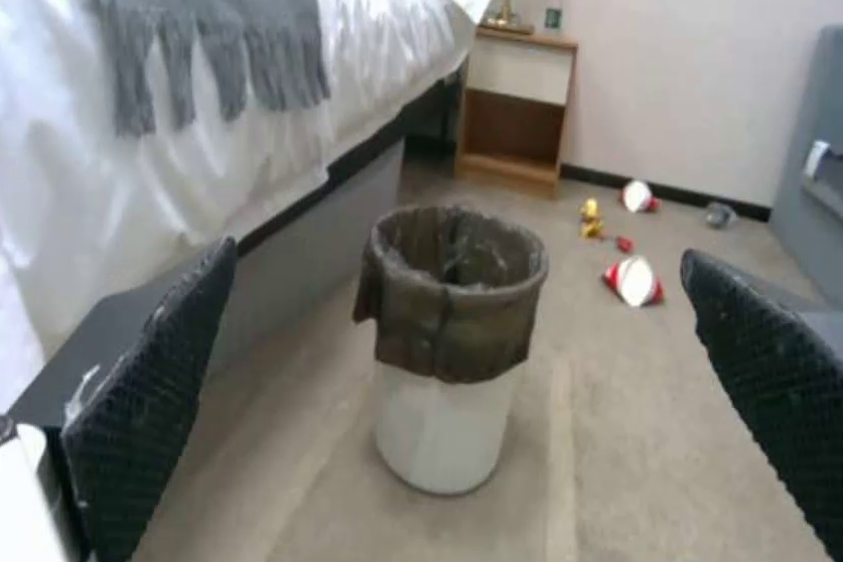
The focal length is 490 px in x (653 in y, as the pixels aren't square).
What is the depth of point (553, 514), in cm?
67.7
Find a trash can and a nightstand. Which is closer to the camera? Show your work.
Trash can: pixel (434, 388), depth ≈ 62.1 cm
Nightstand: pixel (515, 68), depth ≈ 170.2 cm
Depths: 62.1 < 170.2
Closer: trash can
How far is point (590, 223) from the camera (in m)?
1.598
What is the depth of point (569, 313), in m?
1.144
